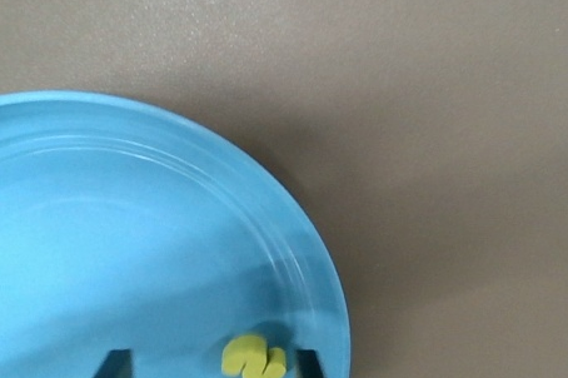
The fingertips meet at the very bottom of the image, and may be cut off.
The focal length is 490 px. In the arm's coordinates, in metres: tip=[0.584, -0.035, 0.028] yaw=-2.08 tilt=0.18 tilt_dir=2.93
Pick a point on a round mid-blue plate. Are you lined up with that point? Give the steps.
Round mid-blue plate: pixel (31, 234)
Where the gripper would land: (212, 332)
Error right in the image ≈ -0.065 m
Error up in the image ≈ 0.042 m
Image right, in the arm's axes = (cos(yaw), sin(yaw)) = (cos(-2.08), sin(-2.08)) = (-0.487, -0.873)
Image up, in the arm's axes = (-sin(yaw), cos(yaw)) = (0.873, -0.487)
Move = error right × image right + error up × image up = -0.065 × (-0.487, -0.873) + 0.042 × (0.873, -0.487) = (0.068, 0.036) m
New position = tip + move = (0.584, -0.035) + (0.068, 0.036) = (0.652, 0.001) m
Distance to move = √(0.068² + 0.036²) = 0.077 m
Lined up (within 0.02 m)? 0.077 ≥ 0.02, so no
